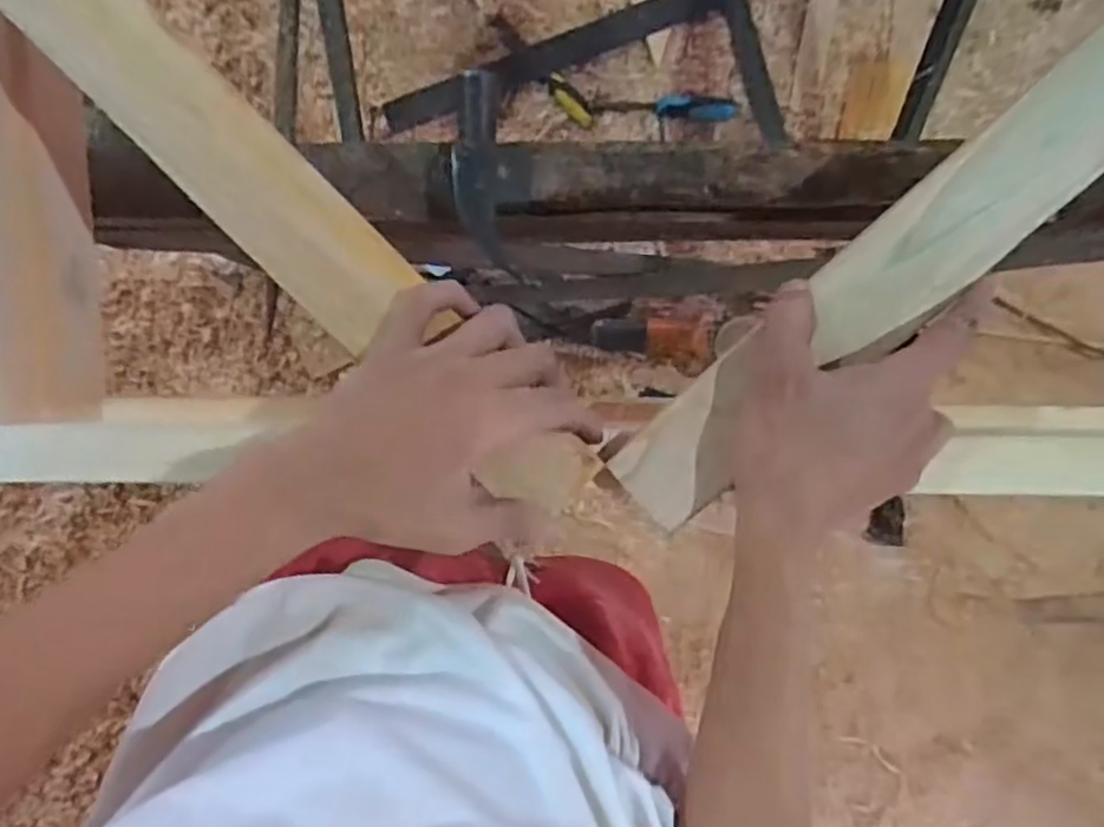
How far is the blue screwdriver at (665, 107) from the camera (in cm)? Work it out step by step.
Edge pixels: (590, 103), (738, 115)
True size parallel to the image plane ≈ 24.1 cm
Size in pixels = √((738 - 590)² + (115 - 103)²) = 148 px
Focal length ≈ 750 px
Depth = focal length · true size / size in pixels = 750 · 24.1 / 148 = 122.1 cm
